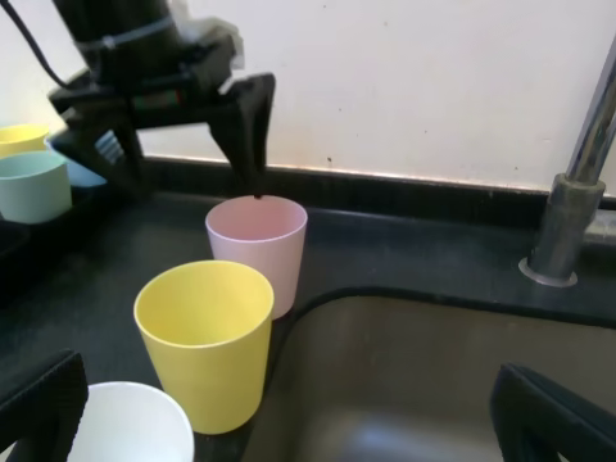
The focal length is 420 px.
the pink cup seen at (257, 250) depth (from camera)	29.3cm
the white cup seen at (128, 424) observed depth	17.3cm
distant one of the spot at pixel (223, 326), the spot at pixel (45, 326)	the spot at pixel (45, 326)
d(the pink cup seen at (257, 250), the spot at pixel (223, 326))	5.6cm
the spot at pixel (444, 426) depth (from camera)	28.7cm
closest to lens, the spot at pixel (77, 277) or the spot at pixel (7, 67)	the spot at pixel (77, 277)
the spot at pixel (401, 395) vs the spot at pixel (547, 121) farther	the spot at pixel (547, 121)
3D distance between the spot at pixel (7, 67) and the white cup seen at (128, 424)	55.8cm
